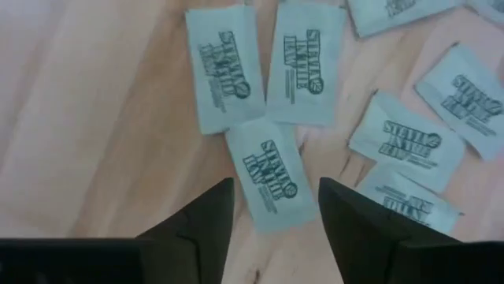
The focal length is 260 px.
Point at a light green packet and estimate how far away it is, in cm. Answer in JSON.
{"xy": [310, 22], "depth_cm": 13.0}
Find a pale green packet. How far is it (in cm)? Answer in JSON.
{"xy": [221, 28], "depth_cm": 12.8}
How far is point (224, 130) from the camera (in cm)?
13.3
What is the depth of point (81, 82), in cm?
12.7
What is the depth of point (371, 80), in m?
0.14
